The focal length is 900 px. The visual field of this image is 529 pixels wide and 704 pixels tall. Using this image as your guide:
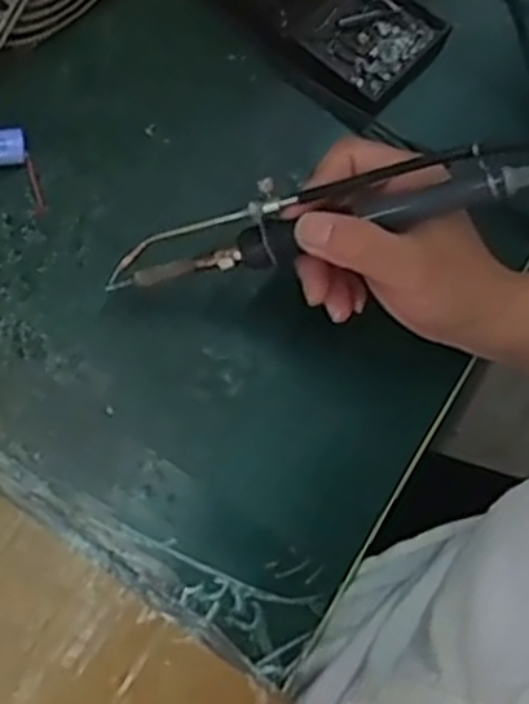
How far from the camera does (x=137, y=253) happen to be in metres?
0.413

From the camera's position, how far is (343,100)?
0.481 m

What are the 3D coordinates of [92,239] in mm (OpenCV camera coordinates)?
(-88, -57, 449)

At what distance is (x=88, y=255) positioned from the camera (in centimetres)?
44.7

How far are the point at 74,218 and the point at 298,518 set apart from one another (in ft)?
0.609

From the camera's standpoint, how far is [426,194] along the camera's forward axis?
0.389 meters

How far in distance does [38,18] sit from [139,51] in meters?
0.057

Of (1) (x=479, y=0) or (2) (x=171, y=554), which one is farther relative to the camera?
(1) (x=479, y=0)

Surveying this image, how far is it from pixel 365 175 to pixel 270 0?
0.487ft

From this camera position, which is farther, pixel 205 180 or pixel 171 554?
pixel 205 180

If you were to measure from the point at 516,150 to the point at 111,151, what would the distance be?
209 millimetres

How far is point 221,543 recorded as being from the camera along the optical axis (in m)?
0.412

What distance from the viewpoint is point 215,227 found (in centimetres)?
40.6

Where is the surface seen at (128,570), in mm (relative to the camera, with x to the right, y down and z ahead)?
(-61, 97, 402)

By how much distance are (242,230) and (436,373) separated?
11.9 cm

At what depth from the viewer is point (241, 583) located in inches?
15.98

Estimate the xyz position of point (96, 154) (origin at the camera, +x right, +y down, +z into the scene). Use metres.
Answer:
(-0.089, -0.105, 0.465)

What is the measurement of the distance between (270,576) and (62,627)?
93 millimetres

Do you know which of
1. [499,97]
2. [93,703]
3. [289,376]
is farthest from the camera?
[499,97]

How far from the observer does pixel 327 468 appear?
0.429 meters

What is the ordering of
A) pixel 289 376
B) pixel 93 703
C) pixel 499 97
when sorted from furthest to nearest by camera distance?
pixel 499 97 → pixel 289 376 → pixel 93 703

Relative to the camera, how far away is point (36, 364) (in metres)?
0.427

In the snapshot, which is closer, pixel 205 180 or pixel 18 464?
pixel 18 464
